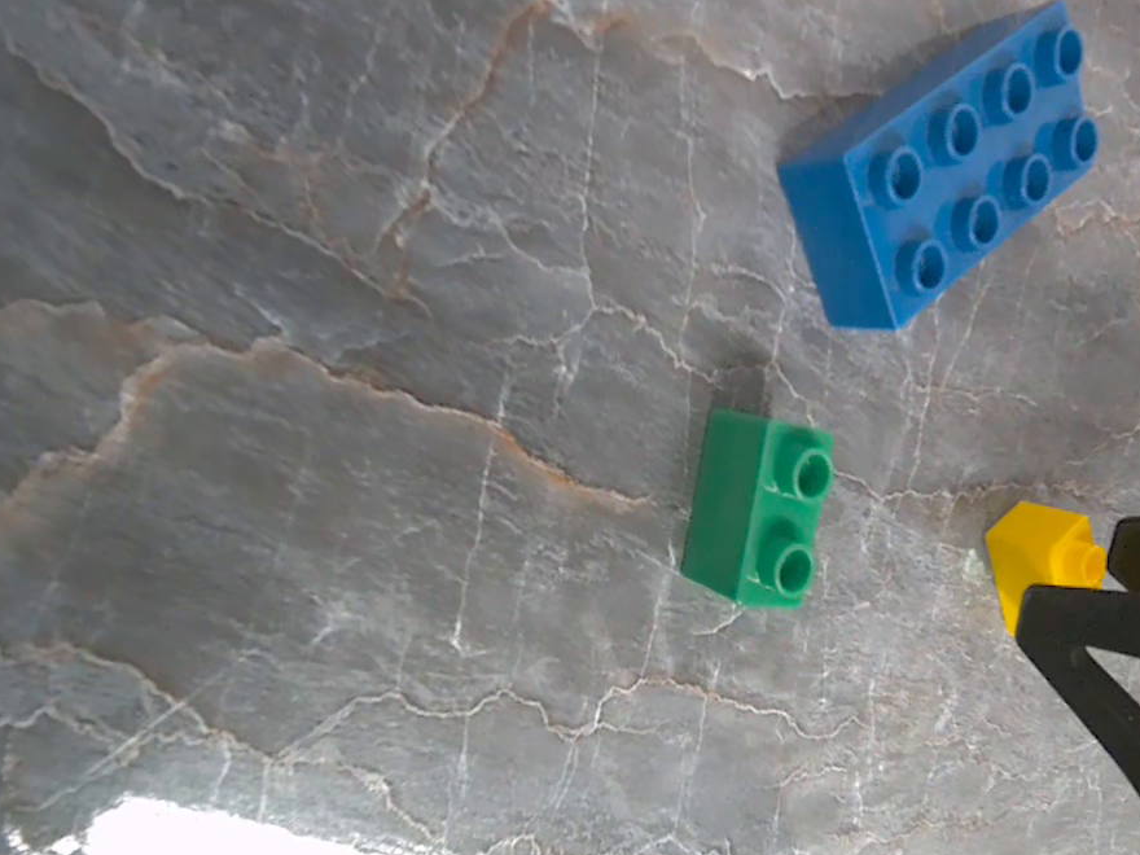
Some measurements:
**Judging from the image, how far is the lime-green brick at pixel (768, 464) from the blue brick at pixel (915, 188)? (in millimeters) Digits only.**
52

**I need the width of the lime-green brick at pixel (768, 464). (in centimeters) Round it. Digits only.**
2

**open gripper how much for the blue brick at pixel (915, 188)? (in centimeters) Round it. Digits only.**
3

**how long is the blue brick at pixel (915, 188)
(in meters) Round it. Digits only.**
0.07

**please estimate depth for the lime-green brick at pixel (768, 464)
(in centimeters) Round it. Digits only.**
15

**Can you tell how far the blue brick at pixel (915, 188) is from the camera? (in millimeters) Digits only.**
152

